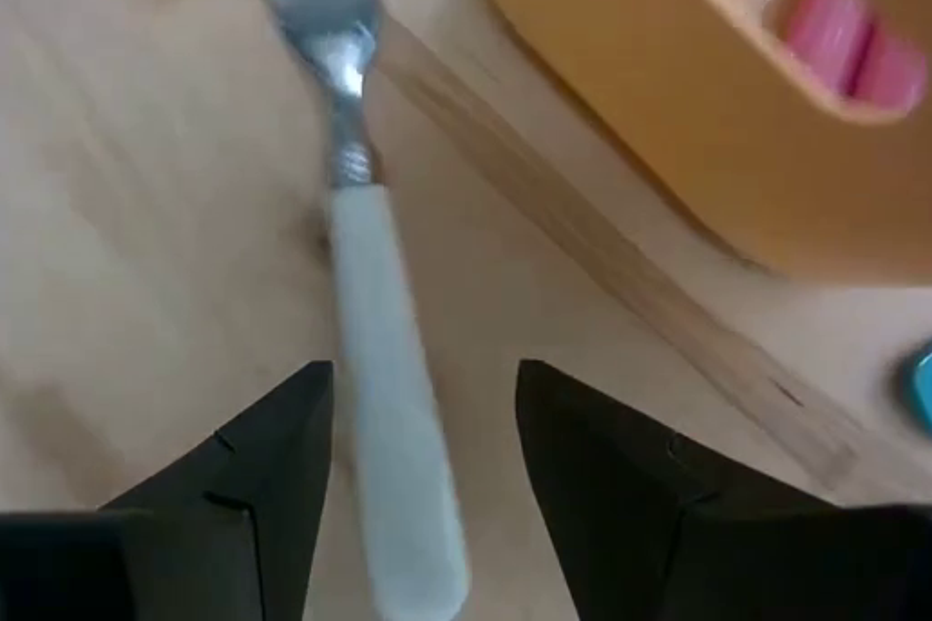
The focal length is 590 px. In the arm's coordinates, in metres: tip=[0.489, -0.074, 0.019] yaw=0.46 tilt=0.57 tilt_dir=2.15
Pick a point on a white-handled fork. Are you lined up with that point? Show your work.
White-handled fork: at (380, 395)
Spot straight below the gripper: (439, 395)
Error right in the image ≈ -0.011 m
Error up in the image ≈ 0.000 m
Image right, in the arm's axes = (cos(yaw), sin(yaw)) = (cos(0.46), sin(0.46)) = (0.896, 0.444)
Image up, in the arm's axes = (-sin(yaw), cos(yaw)) = (-0.444, 0.896)
Move = error right × image right + error up × image up = -0.011 × (0.896, 0.444) + 0.000 × (-0.444, 0.896) = (-0.010, -0.005) m
Goal = tip + move = (0.489, -0.074) + (-0.010, -0.005) = (0.479, -0.079) m
Distance to move = √((-0.010)² + (-0.005)²) = 0.011 m
Lined up (within 0.02 m)? 0.011 < 0.02, so yes
